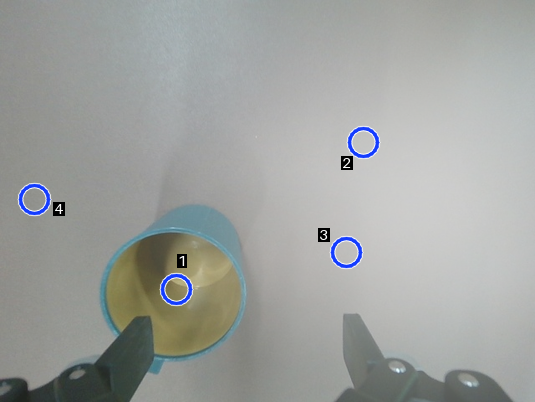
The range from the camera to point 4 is 255 mm.
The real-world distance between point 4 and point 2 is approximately 269 mm.
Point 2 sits 268 mm from the camera.
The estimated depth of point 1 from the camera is 267 mm.
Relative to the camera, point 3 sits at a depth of 284 mm.
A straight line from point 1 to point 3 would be 149 mm long.
